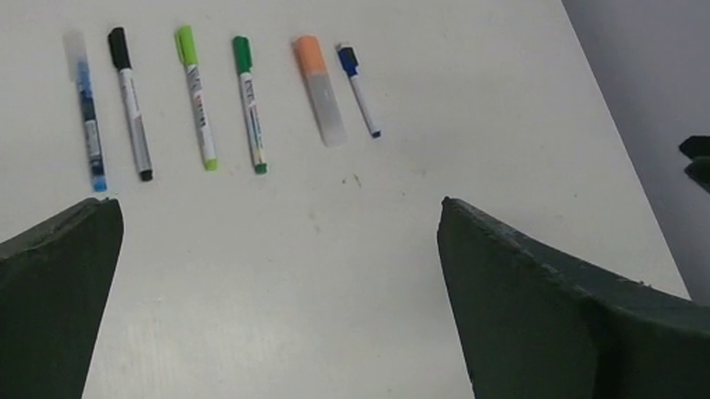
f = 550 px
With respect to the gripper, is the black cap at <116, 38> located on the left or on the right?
left
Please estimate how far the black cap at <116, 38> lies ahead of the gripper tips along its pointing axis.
approx. 29 cm
